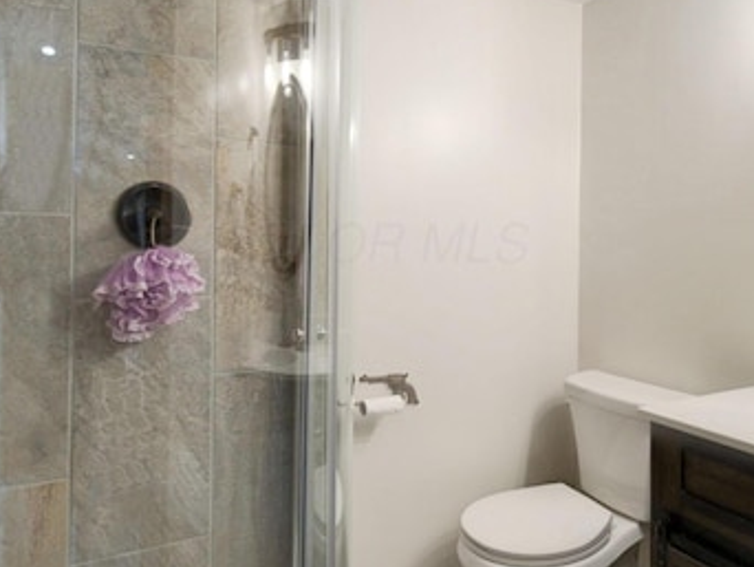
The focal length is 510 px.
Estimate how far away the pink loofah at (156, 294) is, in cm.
108.1
